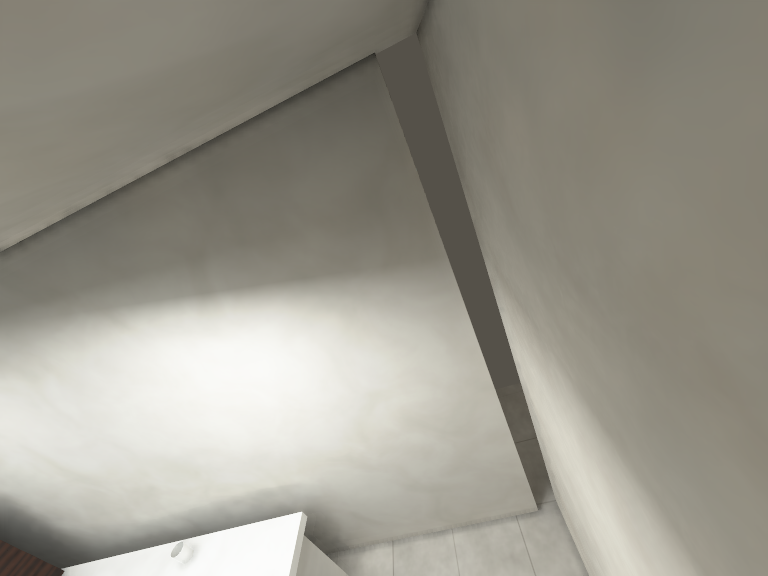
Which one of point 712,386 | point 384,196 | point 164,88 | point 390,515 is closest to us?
point 712,386

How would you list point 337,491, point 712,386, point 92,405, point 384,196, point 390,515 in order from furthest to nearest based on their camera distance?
1. point 390,515
2. point 337,491
3. point 92,405
4. point 384,196
5. point 712,386

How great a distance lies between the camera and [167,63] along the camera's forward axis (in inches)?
15.16

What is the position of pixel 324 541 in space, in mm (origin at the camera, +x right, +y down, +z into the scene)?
(-435, 1854, 2303)

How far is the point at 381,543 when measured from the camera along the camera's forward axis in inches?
90.90

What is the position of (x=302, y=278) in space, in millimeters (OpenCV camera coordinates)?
(-326, -38, 1258)

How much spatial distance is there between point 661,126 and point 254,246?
1.195m

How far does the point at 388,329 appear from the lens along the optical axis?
1378mm

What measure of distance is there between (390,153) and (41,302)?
5.126ft

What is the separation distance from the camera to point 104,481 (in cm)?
194.2

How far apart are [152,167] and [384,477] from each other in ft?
6.341

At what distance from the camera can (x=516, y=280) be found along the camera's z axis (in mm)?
810

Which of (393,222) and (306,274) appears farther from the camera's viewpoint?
(306,274)

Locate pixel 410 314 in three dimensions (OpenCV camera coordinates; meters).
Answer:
(0.113, 0.113, 1.340)

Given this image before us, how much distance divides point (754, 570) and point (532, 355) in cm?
71.0

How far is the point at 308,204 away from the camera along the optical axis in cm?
111.5

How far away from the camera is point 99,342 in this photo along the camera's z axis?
1417mm

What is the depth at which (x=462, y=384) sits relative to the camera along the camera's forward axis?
5.041 ft

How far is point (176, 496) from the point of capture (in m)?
2.021

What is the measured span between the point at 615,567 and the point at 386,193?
133.5 centimetres

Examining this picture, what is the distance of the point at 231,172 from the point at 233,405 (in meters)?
1.162

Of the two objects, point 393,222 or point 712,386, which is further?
point 393,222
